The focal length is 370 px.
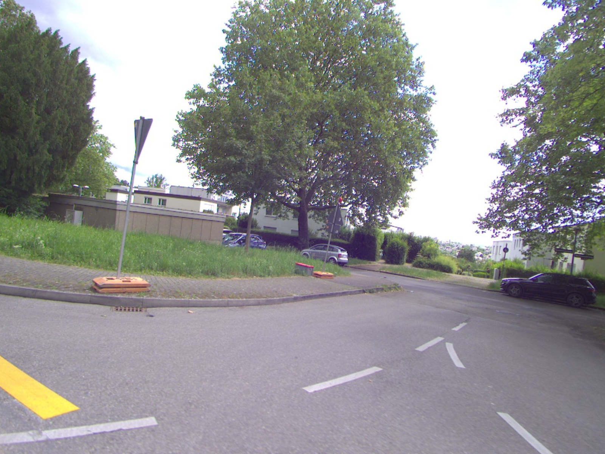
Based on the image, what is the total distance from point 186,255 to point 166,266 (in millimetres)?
1013

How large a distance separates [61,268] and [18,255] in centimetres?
134

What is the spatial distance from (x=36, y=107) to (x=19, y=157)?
80.5 inches

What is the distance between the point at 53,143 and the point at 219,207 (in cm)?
5348

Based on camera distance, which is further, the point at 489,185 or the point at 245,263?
the point at 489,185

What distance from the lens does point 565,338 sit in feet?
30.0

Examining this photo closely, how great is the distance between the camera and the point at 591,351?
787 cm

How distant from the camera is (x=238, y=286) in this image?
923 centimetres

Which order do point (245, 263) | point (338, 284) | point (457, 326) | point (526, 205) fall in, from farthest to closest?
point (526, 205)
point (338, 284)
point (245, 263)
point (457, 326)

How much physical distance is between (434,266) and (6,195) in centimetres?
2988

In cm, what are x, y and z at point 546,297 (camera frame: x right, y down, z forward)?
(1354, 378, 2011)

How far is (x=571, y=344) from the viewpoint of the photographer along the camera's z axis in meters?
8.48

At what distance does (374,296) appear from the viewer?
39.7 feet

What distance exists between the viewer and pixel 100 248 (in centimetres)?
917

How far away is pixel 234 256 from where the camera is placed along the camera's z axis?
1275cm

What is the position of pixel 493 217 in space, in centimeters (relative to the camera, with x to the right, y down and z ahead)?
(1316, -61, 2523)

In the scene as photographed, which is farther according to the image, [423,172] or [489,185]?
[423,172]

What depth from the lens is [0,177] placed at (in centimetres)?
1645

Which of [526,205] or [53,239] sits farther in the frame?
[526,205]

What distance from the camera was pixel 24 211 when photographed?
1759 cm

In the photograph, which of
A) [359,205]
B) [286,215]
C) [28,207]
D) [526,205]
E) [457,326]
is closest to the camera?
[457,326]

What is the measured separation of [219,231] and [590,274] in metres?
27.2

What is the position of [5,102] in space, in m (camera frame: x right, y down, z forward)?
(-11.40, -4.59, 14.90)
